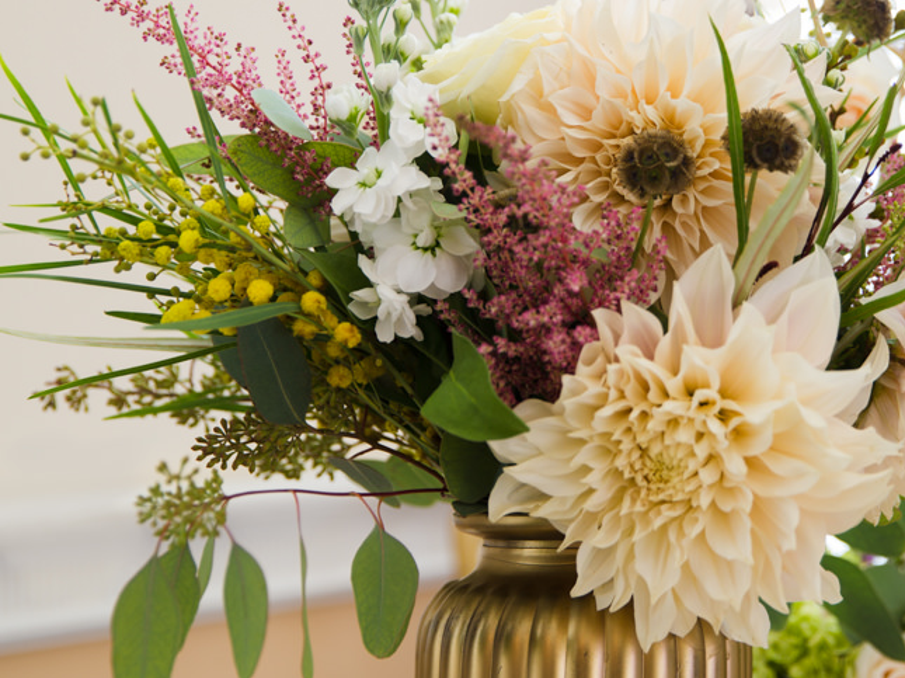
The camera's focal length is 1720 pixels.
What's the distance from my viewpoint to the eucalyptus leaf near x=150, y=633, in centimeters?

The eucalyptus leaf near x=150, y=633 is at a depth of 89.5 cm.

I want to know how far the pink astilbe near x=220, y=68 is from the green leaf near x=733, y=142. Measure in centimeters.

The straight-line distance between the pink astilbe near x=220, y=68 and the green leaf near x=733, y=142 is 24.9 cm.

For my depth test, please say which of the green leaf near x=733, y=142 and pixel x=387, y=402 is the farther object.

For the green leaf near x=733, y=142 versus pixel x=387, y=402, the deeper object is pixel x=387, y=402.

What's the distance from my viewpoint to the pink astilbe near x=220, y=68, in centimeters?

From where the picture was taken, the pink astilbe near x=220, y=68 is about 81.8 cm away.

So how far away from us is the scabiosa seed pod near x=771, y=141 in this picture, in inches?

From the viewpoint of this photo, the scabiosa seed pod near x=771, y=141 is 29.6 in away.

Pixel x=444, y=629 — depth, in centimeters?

From where the picture was taken, pixel x=444, y=629 is about 89.4 cm away.

